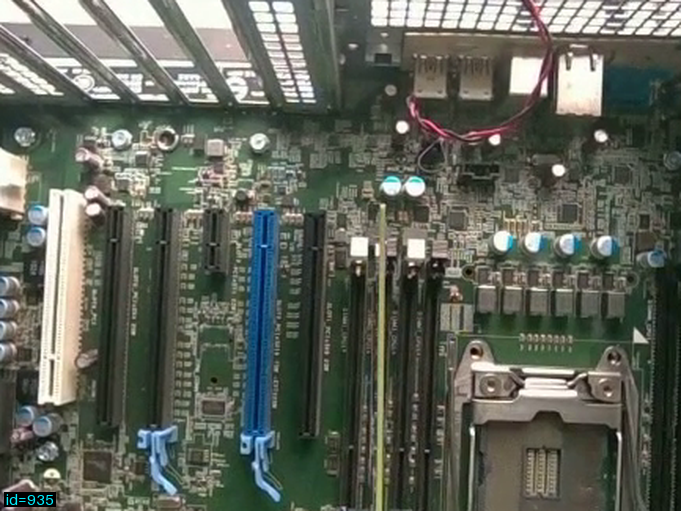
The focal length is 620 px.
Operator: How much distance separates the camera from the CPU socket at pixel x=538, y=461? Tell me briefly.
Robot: Somewhere near 9.6 inches.
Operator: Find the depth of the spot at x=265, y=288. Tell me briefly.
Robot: I'd say 9.8 inches.
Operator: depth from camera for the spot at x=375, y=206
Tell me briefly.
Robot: I'd say 10.2 inches.
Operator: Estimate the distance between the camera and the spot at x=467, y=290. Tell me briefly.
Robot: Somewhere near 10.0 inches.
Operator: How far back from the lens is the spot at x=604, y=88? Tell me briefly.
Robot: It's 9.9 inches away.
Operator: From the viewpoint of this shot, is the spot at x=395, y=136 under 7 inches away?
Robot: no
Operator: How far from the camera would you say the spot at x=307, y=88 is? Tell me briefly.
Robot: The depth is 9.3 inches.
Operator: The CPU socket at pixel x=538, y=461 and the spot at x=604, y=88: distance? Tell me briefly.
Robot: I get 6.0 inches.
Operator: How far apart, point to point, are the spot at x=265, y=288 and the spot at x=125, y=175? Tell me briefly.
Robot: Estimated: 3.1 inches.
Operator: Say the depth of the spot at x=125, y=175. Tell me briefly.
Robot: 10.4 inches, roughly.
